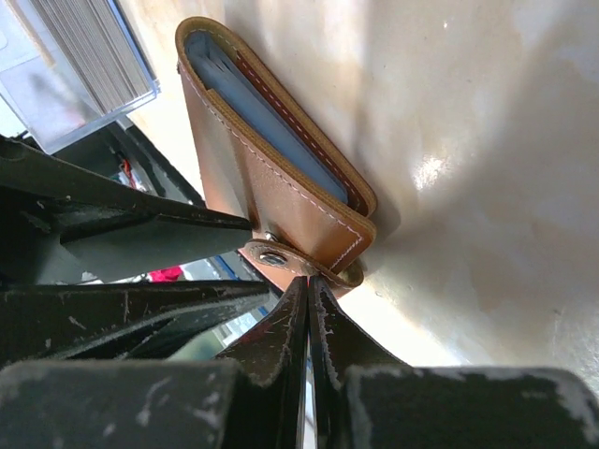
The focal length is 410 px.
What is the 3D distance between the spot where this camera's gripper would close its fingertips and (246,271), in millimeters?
162

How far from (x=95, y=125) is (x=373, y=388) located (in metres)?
0.22

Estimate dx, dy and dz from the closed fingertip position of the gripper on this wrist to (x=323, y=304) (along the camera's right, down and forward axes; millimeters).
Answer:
(3, 1, -38)

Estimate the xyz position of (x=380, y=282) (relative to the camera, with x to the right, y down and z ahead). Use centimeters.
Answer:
(2.7, 1.9, 13.3)

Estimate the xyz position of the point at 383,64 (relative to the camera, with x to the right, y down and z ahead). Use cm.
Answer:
(1.6, -3.0, 7.5)

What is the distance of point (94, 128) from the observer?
21.1cm

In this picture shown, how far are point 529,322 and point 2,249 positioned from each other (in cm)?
13.8

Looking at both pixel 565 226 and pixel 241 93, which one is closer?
pixel 565 226

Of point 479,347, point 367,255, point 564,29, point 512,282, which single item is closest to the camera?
point 564,29

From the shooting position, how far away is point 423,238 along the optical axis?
0.10m

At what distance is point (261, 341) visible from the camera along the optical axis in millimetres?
86

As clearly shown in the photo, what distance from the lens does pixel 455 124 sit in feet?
0.23

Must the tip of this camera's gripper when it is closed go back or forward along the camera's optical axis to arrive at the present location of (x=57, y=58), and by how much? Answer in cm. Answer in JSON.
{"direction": "forward", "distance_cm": 3.7}

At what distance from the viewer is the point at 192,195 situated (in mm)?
348

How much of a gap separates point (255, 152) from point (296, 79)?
2.2cm

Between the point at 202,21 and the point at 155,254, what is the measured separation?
77 mm

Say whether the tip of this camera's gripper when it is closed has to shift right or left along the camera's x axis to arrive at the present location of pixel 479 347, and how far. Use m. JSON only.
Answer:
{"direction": "right", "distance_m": 0.044}

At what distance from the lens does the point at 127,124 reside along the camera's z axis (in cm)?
40.8

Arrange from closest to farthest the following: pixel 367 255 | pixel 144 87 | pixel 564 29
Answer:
pixel 564 29 → pixel 367 255 → pixel 144 87

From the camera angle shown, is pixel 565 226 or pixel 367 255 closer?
pixel 565 226

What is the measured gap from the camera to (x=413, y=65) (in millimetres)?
70

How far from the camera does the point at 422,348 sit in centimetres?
13.6

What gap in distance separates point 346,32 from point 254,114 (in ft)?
0.13

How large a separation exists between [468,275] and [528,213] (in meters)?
0.03

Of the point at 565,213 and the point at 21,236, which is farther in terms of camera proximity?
the point at 21,236

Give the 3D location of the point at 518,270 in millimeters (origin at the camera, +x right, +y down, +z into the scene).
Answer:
(43, 9, 77)

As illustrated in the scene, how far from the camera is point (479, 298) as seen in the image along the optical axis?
0.305ft
